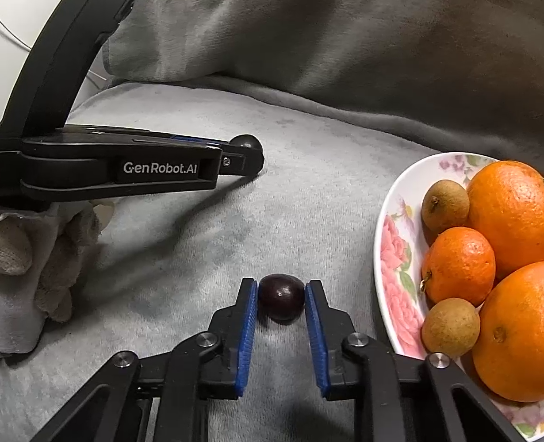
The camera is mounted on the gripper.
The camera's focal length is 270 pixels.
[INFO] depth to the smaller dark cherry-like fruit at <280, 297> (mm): 120
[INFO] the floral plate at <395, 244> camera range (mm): 119
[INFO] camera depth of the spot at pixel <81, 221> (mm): 110
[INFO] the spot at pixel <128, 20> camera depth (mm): 254
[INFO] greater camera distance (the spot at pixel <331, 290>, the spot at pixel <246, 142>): spot at pixel <246, 142>
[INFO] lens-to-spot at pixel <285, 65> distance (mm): 240
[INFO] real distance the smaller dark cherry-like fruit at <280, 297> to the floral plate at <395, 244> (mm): 59
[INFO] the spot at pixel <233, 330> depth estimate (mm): 86
